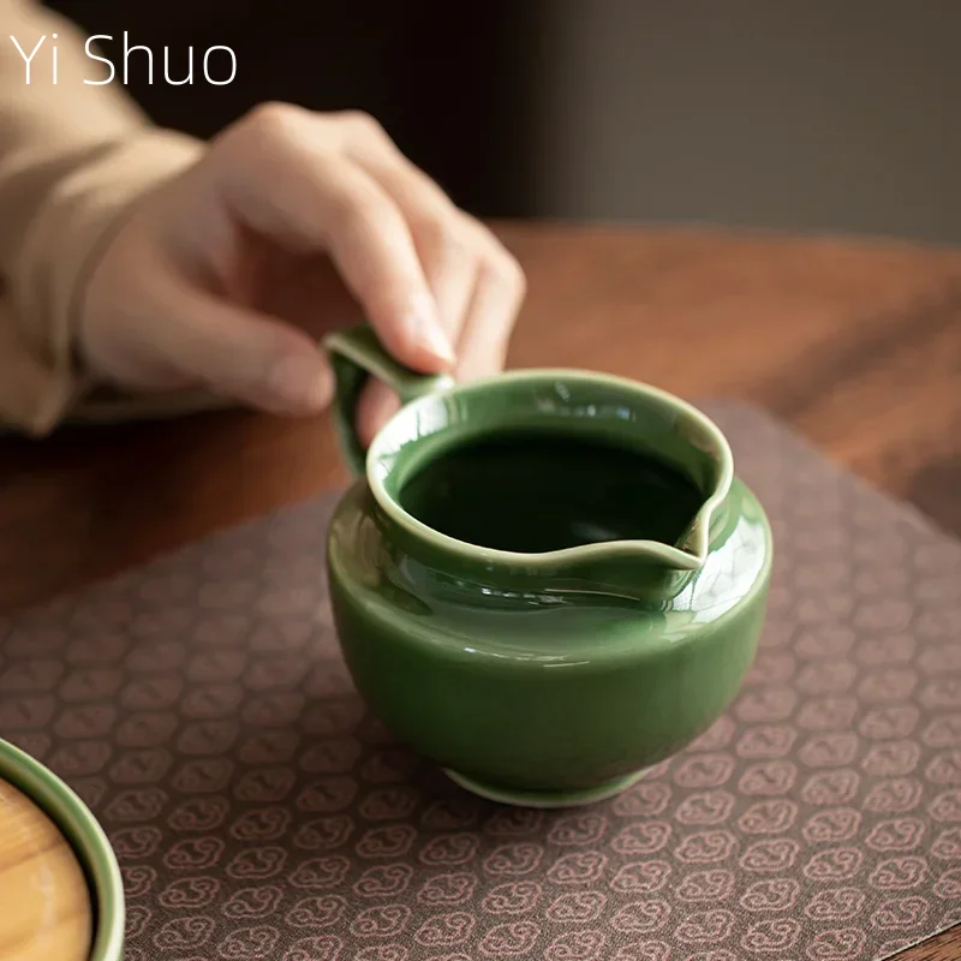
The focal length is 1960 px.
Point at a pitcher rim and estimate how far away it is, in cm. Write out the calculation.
Location: (577, 551)
Opposite edges: (364, 469), (728, 487)
Size in pixels = √((728 − 364)² + (487 − 469)²) = 364 px
Physical size ≈ 7.0 cm
Depth = focal length × physical size ÷ size in pixels = 1960 × 7.0 ÷ 364 = 37.7 cm
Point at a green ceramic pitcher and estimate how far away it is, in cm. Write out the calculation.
Location: (542, 615)
Opposite edges: (326, 345), (704, 727)
Size in pixels = √((704 − 326)² + (727 − 345)²) = 537 px
Physical size ≈ 10.5 cm
Depth = focal length × physical size ÷ size in pixels = 1960 × 10.5 ÷ 537 = 38.3 cm
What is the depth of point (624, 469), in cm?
42.4
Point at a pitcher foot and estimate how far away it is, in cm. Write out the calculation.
Location: (545, 794)
Opposite edges: (445, 773), (639, 780)
Size in pixels = √((639 − 445)² + (780 − 773)²) = 194 px
Physical size ≈ 4.1 cm
Depth = focal length × physical size ÷ size in pixels = 1960 × 4.1 ÷ 194 = 41.4 cm
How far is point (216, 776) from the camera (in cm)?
42.5
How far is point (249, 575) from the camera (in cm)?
49.4
